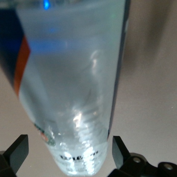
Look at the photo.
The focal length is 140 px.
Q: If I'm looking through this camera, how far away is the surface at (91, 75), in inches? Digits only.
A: 3.1
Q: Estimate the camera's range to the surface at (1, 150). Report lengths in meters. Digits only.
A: 0.277
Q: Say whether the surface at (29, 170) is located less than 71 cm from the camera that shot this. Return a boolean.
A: True
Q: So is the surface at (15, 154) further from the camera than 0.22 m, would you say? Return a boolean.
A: False
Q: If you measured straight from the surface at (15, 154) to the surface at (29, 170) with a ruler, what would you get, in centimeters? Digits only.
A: 32.6
